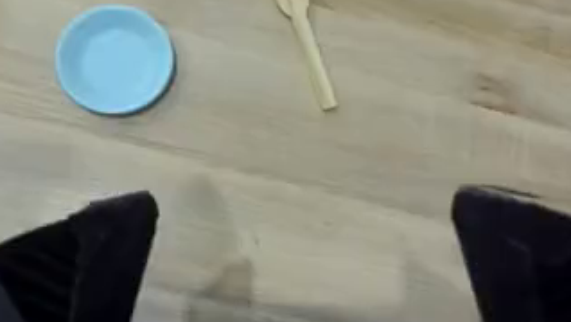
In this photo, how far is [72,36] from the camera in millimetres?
454

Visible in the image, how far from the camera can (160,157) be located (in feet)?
1.485

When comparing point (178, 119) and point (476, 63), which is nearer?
point (178, 119)

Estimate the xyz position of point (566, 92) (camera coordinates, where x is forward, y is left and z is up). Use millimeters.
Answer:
(498, -215, 52)

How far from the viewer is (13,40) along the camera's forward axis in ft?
1.504

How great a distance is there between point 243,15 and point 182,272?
19.0 centimetres

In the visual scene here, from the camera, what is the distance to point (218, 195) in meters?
0.451

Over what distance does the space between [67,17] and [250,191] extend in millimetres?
179

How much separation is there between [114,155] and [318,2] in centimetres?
18.7

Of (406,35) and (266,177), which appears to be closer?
(266,177)

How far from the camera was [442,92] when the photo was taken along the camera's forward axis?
0.487 meters

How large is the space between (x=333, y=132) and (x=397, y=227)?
0.081 meters

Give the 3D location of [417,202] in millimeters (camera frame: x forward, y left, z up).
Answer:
(466, -94, -29)

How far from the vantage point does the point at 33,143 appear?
44.5 cm

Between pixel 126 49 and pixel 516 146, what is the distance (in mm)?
291

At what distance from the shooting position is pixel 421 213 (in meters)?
0.465

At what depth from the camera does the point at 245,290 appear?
440mm

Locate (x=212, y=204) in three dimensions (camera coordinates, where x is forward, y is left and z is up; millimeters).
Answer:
(450, 50, -29)

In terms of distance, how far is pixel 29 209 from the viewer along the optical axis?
0.436m

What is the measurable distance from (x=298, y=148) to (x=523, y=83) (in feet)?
0.593
